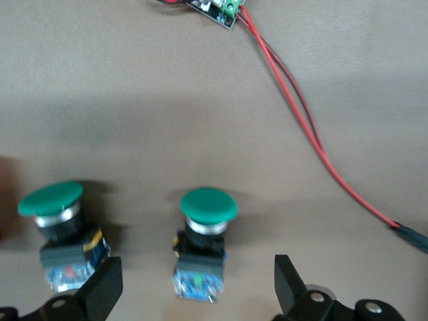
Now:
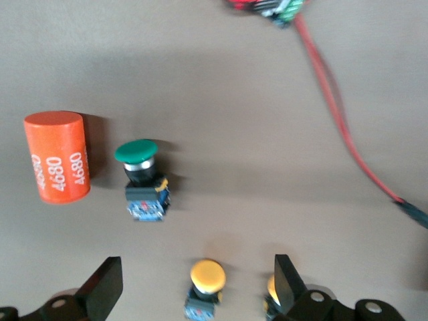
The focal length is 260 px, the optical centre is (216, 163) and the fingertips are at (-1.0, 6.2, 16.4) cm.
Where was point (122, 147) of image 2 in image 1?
[31, 195]
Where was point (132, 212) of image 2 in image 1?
[54, 283]
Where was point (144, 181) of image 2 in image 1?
[66, 238]
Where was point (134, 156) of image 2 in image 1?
[49, 206]
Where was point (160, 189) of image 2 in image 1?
[91, 246]
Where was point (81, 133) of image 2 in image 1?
out of view
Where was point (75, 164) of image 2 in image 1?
out of view
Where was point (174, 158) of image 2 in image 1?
[110, 202]
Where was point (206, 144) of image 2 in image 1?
[149, 179]
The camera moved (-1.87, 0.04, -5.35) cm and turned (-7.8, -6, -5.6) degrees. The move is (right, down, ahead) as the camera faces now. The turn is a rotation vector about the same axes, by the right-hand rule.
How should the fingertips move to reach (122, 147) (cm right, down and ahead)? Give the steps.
Match in image 1: (31, 195)
Lens distortion: small
With the camera's turn undone = (31, 195) rotated by (7.8, 6, 5.6) degrees = (69, 143)
Disparity in x = 69 - 122 = -53 px
Pixels from centre = 69 - 216 = -147 px
Depth = (focal length * move right - pixels from centre * move ahead) / disparity = (260 * (-1.87) - (-147) * (-5.35)) / (-53) = (-486.2 - 786.45) / (-53) = -1272.65 / (-53) = 24.0 cm
Right of the camera = (x - centre x) * depth / focal length = (122 - 216) * 24.0 / 260 = -8.7 cm
Down from the camera = (y - centre y) * depth / focal length = (147 - 163) * 24.0 / 260 = -1.5 cm
Offset = (right, down, depth) - fingertips = (-8.7, -1.5, 24.0) - (-1.0, 6.2, 16.4) = (-7.7, -7.7, 7.6) cm
Would the fingertips close on that exact spot? no
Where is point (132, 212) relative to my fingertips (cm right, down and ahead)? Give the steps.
Match in image 1: (54, 283)
Lens distortion: small
With the camera's turn undone = (54, 283) rotated by (7.8, 6, 5.6) degrees = (88, 224)
Disparity in x = 88 - 132 = -44 px
Pixels from centre = 88 - 216 = -128 px
Depth = (focal length * move right - pixels from centre * move ahead) / disparity = (260 * (-1.87) - (-128) * (-5.35)) / (-44) = (-486.2 - 684.8) / (-44) = -1171 / (-44) = 26.6 cm
Right of the camera = (x - centre x) * depth / focal length = (132 - 216) * 26.6 / 260 = -8.6 cm
Down from the camera = (y - centre y) * depth / focal length = (212 - 163) * 26.6 / 260 = 5.0 cm
Offset = (right, down, depth) - fingertips = (-8.6, 5.0, 26.6) - (-1.0, 6.2, 16.4) = (-7.6, -1.2, 10.2) cm
Would the fingertips close on that exact spot? no
